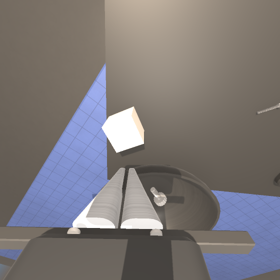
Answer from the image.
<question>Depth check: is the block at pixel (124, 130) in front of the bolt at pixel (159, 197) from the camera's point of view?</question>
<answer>yes</answer>
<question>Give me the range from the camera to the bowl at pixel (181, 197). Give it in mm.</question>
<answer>221 mm</answer>
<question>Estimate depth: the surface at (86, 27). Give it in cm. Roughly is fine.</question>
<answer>84 cm</answer>
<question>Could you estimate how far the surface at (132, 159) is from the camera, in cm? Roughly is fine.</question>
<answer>19 cm</answer>
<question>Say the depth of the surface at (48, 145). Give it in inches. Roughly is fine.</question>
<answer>50 in</answer>
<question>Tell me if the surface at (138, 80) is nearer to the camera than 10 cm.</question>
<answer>no</answer>
